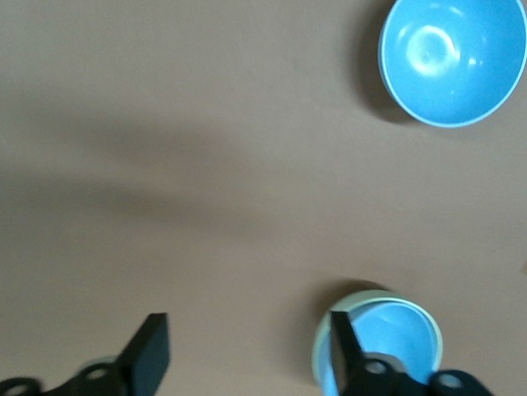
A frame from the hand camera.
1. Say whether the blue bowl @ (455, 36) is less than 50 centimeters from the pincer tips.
yes
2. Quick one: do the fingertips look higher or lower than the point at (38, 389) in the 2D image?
higher
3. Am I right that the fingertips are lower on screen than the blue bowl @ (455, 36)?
yes
